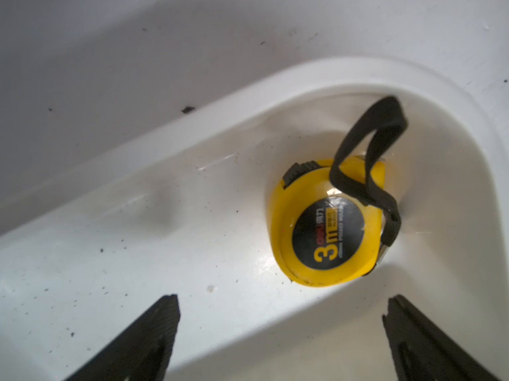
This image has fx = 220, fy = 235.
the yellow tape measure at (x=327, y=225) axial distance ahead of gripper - 0.018 m
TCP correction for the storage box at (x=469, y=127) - right 0.045 m, up 0.074 m
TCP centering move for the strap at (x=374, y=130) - right 0.024 m, up 0.072 m
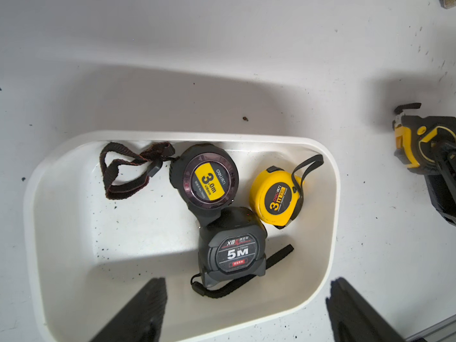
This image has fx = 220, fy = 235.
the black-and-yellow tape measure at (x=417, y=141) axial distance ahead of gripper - 0.170 m
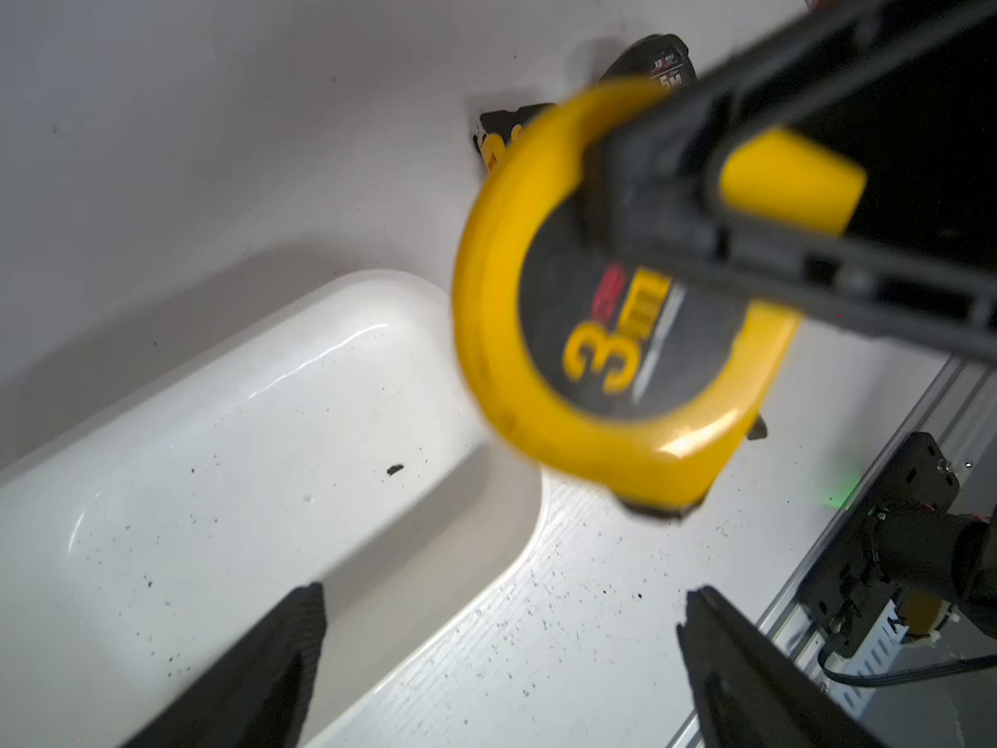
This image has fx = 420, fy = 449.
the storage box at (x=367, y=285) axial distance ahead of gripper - 0.138 m
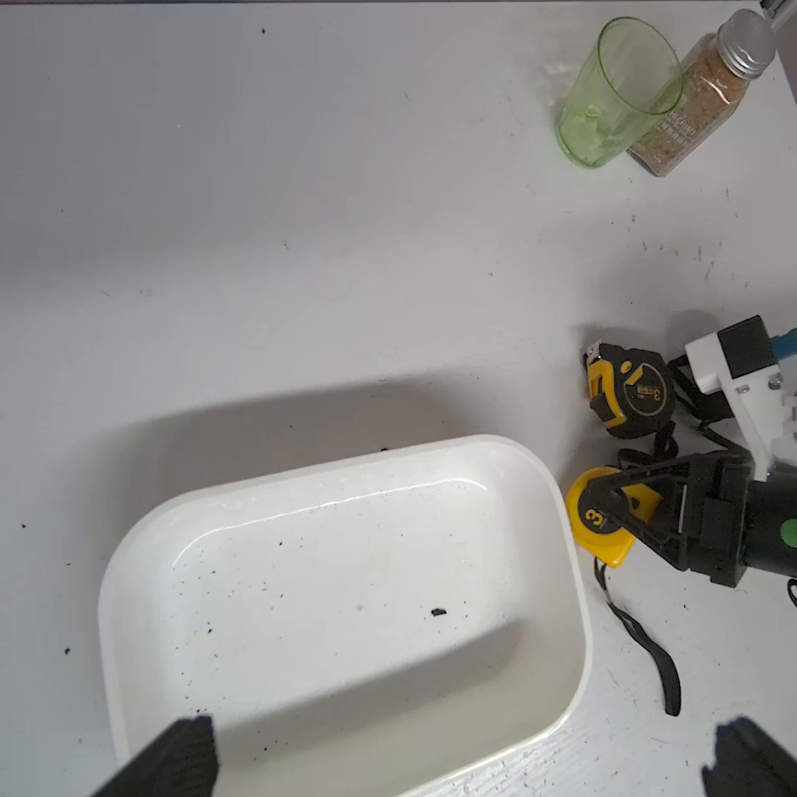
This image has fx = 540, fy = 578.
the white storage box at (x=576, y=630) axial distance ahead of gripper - 0.178 m
